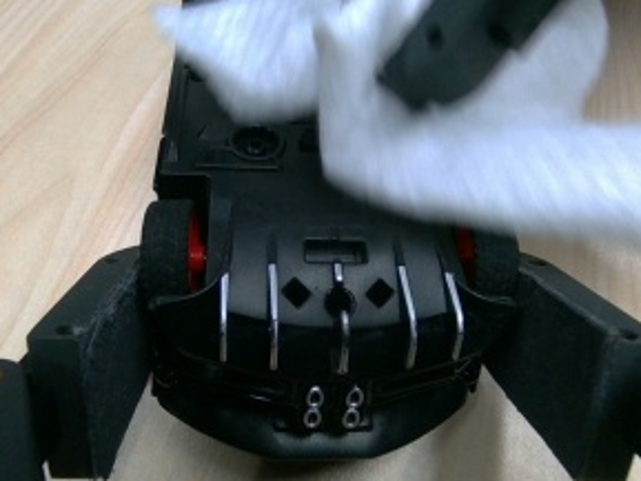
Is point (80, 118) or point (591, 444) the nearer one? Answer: Point (591, 444)
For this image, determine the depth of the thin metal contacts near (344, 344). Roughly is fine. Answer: Roughly 7 centimeters
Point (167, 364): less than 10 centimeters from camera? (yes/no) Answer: Yes
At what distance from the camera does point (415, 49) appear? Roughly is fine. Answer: Roughly 8 centimeters
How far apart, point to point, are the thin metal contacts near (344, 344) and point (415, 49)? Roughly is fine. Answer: Roughly 5 centimeters
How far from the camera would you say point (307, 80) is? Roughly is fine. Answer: Roughly 8 centimeters
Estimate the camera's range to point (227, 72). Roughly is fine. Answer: Roughly 9 centimeters
